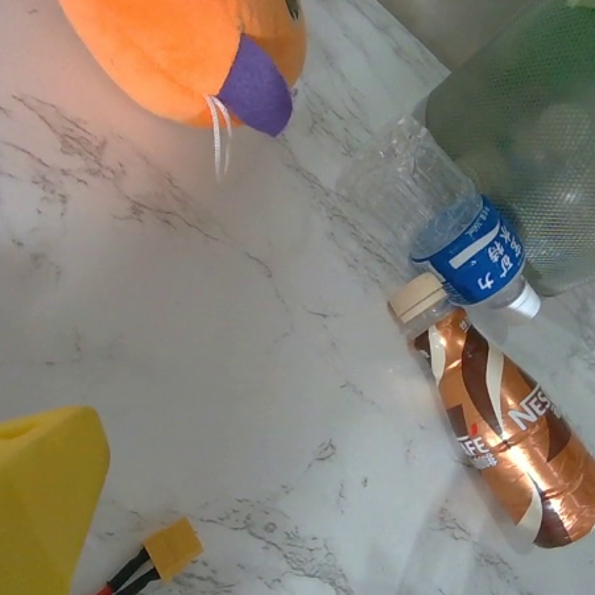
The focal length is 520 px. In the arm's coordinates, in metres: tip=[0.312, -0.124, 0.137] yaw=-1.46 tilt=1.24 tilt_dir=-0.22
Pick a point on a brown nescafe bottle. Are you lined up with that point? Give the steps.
Brown nescafe bottle: at (541, 472)
Spot straight below the gripper: (110, 514)
Error right in the picture: about 0.196 m
Error up in the picture: about 0.037 m
Picture right, in the arm's axes = (cos(yaw), sin(yaw)) = (cos(-1.46), sin(-1.46)) = (0.111, -0.994)
Picture up, in the arm's axes = (-sin(yaw), cos(yaw)) = (0.994, 0.111)
Move = error right * picture right + error up * picture up = 0.196 * (0.111, -0.994) + 0.037 * (0.994, 0.111) = (0.059, -0.191) m
Goal = tip + move = (0.312, -0.124) + (0.059, -0.191) = (0.371, -0.315) m
Distance to move = sqrt(0.059^2 + (-0.191)^2) = 0.200 m
Lined up (within 0.02 m)? 0.200 >= 0.02, so no
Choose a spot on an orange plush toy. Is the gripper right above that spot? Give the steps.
Orange plush toy: at (181, 33)
Spot straight below the gripper: (110, 514)
Error right in the picture: about -0.043 m, after correcting for the viewing angle (in raw pixels, the point is right of the landing spot)
Error up in the picture: about 0.151 m
Picture right, in the arm's axes = (cos(yaw), sin(yaw)) = (cos(-1.46), sin(-1.46)) = (0.111, -0.994)
Picture up, in the arm's axes = (-sin(yaw), cos(yaw)) = (0.994, 0.111)
Move = error right * picture right + error up * picture up = -0.043 * (0.111, -0.994) + 0.151 * (0.994, 0.111) = (0.145, 0.060) m
Goal = tip + move = (0.312, -0.124) + (0.145, 0.060) = (0.457, -0.064) m
Distance to move = sqrt(0.145^2 + 0.060^2) = 0.157 m
Lined up (within 0.02 m)? 0.157 >= 0.02, so no
